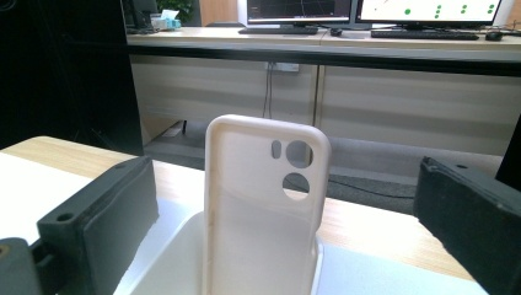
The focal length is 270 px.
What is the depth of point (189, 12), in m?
4.218
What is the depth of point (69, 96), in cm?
134.6
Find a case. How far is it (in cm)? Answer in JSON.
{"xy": [264, 208], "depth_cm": 18.1}
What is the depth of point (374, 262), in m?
0.265
